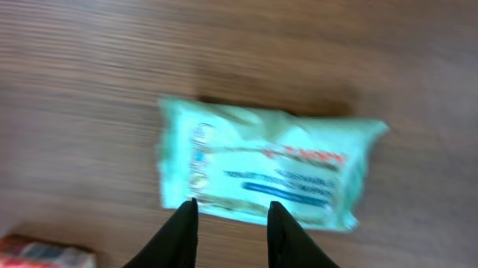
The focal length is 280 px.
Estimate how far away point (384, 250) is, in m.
0.203
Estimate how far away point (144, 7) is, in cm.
16.3
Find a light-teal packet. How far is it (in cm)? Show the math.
Location: (249, 157)
Edge pixels: (161, 155), (363, 177)
Size in the image = √((363 − 161)² + (177 − 155)²) = 203 px
Real size ≈ 11.8 cm
Depth = focal length × real size / size in the image = 280 × 11.8 / 203 = 16.3 cm
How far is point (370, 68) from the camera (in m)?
0.165
